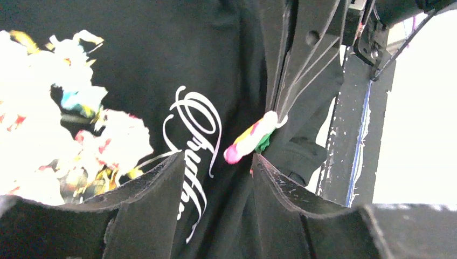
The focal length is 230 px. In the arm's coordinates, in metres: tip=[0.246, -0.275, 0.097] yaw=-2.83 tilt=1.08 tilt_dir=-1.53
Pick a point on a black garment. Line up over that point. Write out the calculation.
Black garment: at (180, 43)
Going straight down, the gripper lands at: (182, 158)
Gap right in the image ~ -0.008 m
Gap up in the image ~ 0.112 m
Image right, in the arm's axes = (cos(yaw), sin(yaw)) = (cos(-2.83), sin(-2.83)) = (-0.952, -0.307)
Image up, in the arm's axes = (-sin(yaw), cos(yaw)) = (0.307, -0.952)
Move = gap right * image right + gap up * image up = -0.008 * (-0.952, -0.307) + 0.112 * (0.307, -0.952) = (0.042, -0.104) m
Goal = tip + move = (0.246, -0.275) + (0.042, -0.104) = (0.288, -0.379) m
Length of the move = sqrt(0.042**2 + (-0.104)**2) = 0.112 m
Lined up before the move (within 0.02 m)? 0.112 >= 0.02, so no
